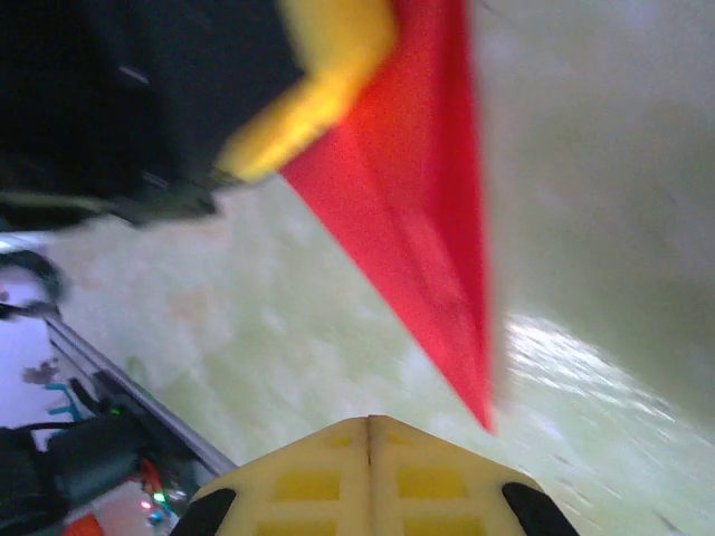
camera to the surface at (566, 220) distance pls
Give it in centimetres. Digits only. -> 11
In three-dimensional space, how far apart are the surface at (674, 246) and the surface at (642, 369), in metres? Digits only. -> 0.03
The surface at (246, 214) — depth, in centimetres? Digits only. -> 20
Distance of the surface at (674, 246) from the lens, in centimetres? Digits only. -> 9
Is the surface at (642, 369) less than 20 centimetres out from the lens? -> Yes.
